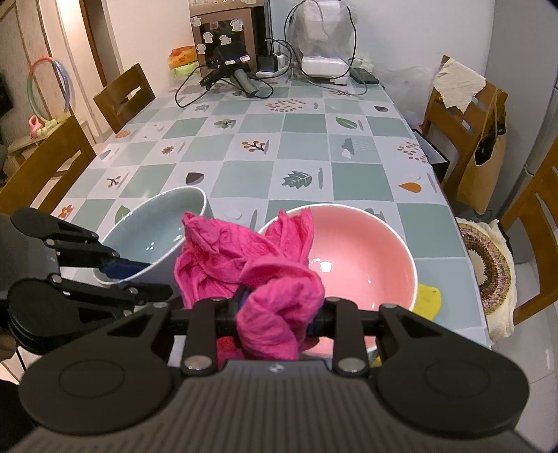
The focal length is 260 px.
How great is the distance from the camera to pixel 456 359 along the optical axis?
0.161ft

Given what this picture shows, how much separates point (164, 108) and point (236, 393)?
0.85m

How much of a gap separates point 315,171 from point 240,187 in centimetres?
12.9

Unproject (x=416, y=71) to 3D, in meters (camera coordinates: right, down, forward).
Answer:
(0.609, -0.662, 0.844)

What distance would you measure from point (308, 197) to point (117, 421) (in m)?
0.38

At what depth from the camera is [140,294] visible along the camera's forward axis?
0.17 m

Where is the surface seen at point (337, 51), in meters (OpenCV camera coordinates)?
(0.200, -0.551, 0.665)

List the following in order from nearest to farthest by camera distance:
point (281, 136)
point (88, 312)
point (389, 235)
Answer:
1. point (88, 312)
2. point (389, 235)
3. point (281, 136)

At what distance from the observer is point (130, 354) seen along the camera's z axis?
0.05 metres

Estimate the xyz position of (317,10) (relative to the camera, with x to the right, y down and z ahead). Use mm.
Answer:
(125, -617, 545)

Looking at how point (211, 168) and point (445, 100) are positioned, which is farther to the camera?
point (445, 100)

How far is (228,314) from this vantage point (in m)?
0.09

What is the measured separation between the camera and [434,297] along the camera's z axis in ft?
0.80

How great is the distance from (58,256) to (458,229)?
486 mm

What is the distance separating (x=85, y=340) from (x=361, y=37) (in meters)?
1.17

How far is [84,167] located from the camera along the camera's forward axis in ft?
1.95

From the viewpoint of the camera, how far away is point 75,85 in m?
1.79

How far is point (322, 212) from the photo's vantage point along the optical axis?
27.4 cm

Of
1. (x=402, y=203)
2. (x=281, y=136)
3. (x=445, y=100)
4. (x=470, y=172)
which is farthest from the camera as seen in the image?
(x=445, y=100)

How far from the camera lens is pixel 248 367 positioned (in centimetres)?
5.4

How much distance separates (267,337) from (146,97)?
47.09 inches

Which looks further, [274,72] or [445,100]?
[445,100]

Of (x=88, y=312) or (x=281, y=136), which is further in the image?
(x=281, y=136)
